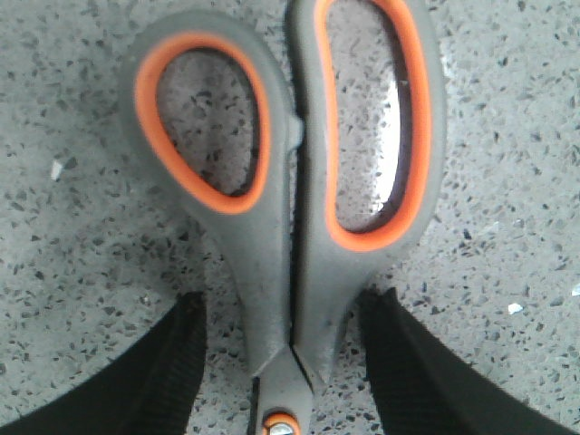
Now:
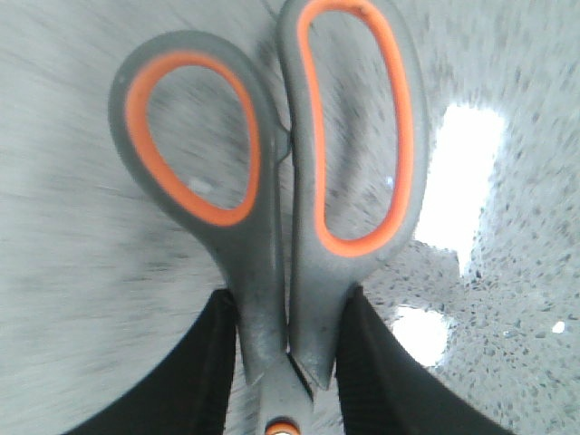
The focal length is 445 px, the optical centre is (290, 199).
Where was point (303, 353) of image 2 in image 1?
moved
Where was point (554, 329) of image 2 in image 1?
[573, 292]
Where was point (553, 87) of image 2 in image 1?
out of view
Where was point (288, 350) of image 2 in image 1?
moved
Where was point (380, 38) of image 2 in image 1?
moved
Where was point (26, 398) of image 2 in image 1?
out of view
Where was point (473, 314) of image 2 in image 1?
[466, 289]
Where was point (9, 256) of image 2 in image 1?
out of view
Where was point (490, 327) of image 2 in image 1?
[491, 303]
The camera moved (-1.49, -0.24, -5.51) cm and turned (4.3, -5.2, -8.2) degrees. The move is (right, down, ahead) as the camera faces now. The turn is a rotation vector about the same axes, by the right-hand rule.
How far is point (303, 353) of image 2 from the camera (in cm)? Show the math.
Match in image 1: it moved, so can't triangulate
Estimated depth ~ 11.0 cm
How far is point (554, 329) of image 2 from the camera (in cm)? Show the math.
Match in image 1: (573, 292)
Lens distortion: small
Without the rotation = (573, 292) rotated by (-4.3, 5.2, 8.2) degrees = (620, 381)
Shift in x = 620 - 554 = 66 px
Pixels from centre = 620 - 290 = 330 px
Depth = (focal length * move right - pixels from centre * move ahead) / shift = (445 * (-1.49) - 330 * (-5.51)) / 66 = (-663.05 - (-1818.3)) / 66 = 1155.25 / 66 = 17.5 cm
